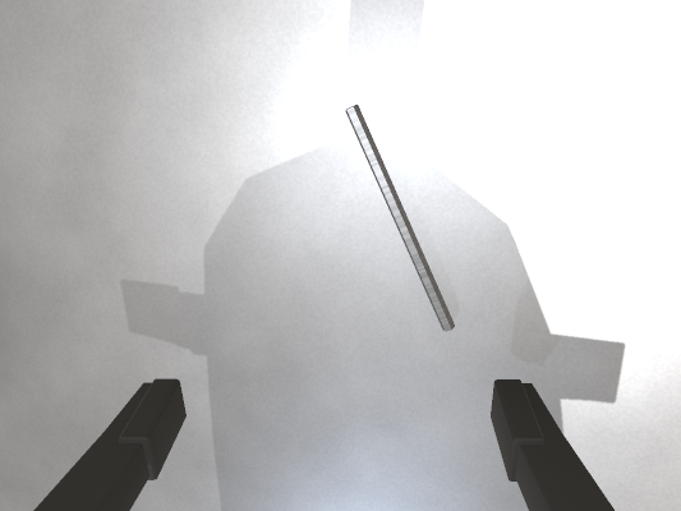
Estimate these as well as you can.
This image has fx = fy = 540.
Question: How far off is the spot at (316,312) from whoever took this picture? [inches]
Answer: Roughly 5.8 inches from the viewpoint.

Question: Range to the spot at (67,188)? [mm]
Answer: Roughly 158 millimetres.

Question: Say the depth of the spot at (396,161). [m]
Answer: Roughly 0.128 metres.

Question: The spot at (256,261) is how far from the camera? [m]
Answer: 0.148 metres.

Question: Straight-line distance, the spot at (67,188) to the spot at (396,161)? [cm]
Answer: Close to 9.7 centimetres.

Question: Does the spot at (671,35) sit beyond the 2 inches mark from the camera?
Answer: yes

